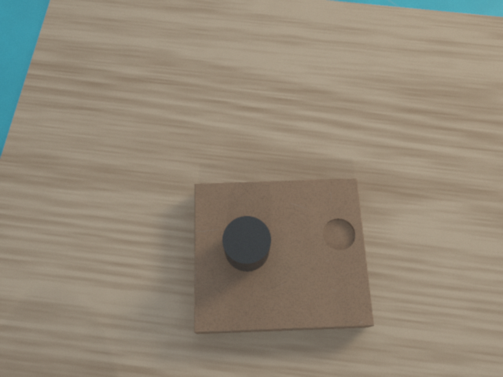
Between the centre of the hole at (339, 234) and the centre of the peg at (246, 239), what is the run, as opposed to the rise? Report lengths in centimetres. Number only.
6.0
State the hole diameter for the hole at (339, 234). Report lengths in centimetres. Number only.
2.1
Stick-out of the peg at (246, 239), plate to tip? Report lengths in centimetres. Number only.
2.7
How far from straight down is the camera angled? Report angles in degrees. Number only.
19
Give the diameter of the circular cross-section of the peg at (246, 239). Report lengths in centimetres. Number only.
2.8
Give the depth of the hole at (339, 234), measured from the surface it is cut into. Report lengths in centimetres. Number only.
0.3
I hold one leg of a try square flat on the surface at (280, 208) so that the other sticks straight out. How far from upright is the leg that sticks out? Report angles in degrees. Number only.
0
